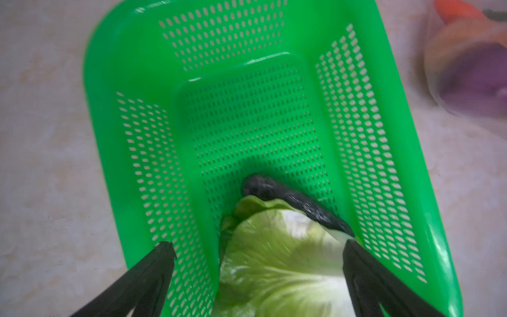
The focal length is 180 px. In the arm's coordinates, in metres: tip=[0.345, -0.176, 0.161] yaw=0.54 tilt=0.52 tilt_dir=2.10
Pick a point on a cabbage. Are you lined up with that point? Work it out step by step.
Cabbage: pixel (282, 276)
Spot straight below the gripper: (253, 207)
Offset right in the image: about 0.025 m
Offset up in the image: about -0.048 m
Image right, in the arm's axes = (cos(yaw), sin(yaw)) = (cos(0.54), sin(0.54)) = (0.858, 0.514)
Image up, in the arm's axes = (-sin(yaw), cos(yaw)) = (-0.514, 0.858)
Move = offset right * image right + offset up * image up = 0.025 * (0.858, 0.514) + (-0.048) * (-0.514, 0.858) = (0.046, -0.028) m
Target = tip + move = (0.345, -0.176) + (0.046, -0.028) = (0.391, -0.204) m
Distance to move = sqrt(0.046^2 + (-0.028)^2) = 0.054 m
Lined up (within 0.02 m)? 0.054 >= 0.02, so no
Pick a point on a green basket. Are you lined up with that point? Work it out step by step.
Green basket: pixel (229, 89)
Spot straight below the gripper: (253, 207)
Offset right in the image: about -0.032 m
Offset up in the image: about 0.139 m
Image right, in the arm's axes = (cos(yaw), sin(yaw)) = (cos(0.54), sin(0.54)) = (0.858, 0.514)
Image up, in the arm's axes = (-sin(yaw), cos(yaw)) = (-0.514, 0.858)
Move = offset right * image right + offset up * image up = -0.032 * (0.858, 0.514) + 0.139 * (-0.514, 0.858) = (-0.099, 0.103) m
Target = tip + move = (0.345, -0.176) + (-0.099, 0.103) = (0.246, -0.073) m
Distance to move = sqrt((-0.099)^2 + 0.103^2) = 0.143 m
Lined up (within 0.02 m)? 0.143 >= 0.02, so no
